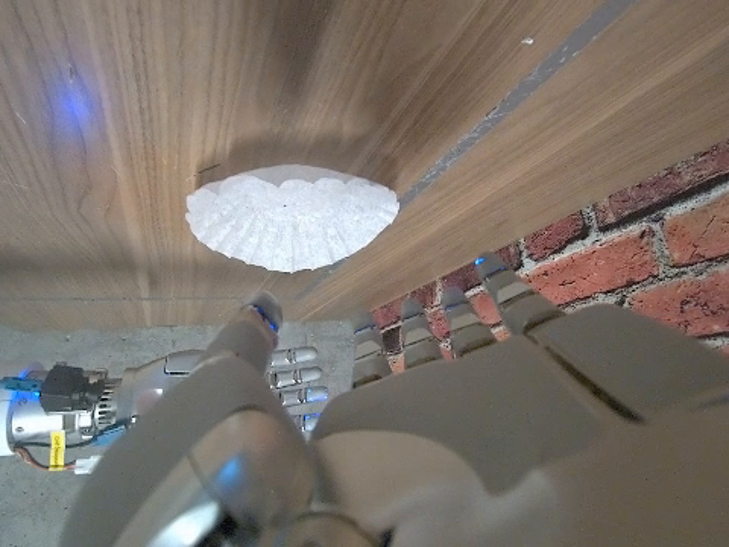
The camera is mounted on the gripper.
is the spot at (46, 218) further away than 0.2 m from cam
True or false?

True.

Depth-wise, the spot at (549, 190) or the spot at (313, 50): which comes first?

spot at (313, 50)

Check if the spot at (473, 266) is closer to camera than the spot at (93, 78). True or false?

False.

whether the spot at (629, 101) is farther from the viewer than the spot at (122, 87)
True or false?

True.

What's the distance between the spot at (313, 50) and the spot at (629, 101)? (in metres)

0.248

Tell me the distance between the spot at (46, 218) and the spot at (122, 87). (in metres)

0.196

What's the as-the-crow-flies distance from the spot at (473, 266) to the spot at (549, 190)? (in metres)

0.236

